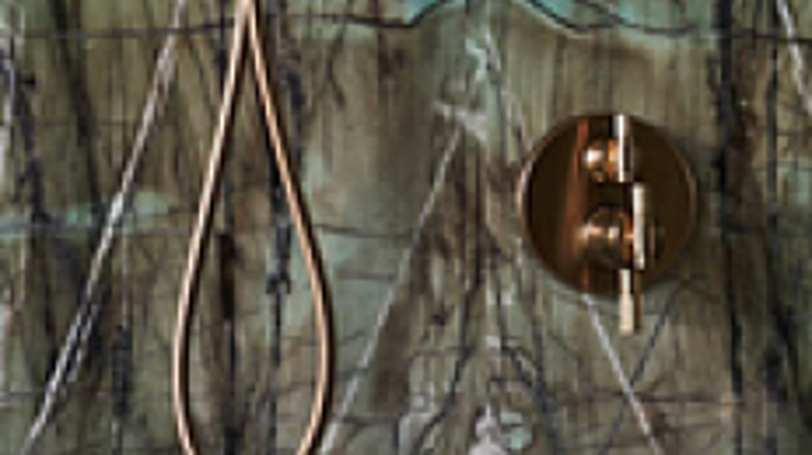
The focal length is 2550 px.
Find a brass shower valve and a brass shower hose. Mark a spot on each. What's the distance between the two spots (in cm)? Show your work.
Brass shower valve: pixel (607, 208), depth ≈ 237.4 cm
Brass shower hose: pixel (239, 29), depth ≈ 220.4 cm
Offset across the image ≈ 35.2 cm
Depth offset = 237.4 - 220.4 = 17.0 cm
Distance = sqrt(offset across the image^2 + depth offset^2) = sqrt(35.2^2 + 17.0^2) = 39.1 cm
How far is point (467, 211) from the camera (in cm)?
236.8
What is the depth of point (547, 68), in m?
2.384
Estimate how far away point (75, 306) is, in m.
2.281
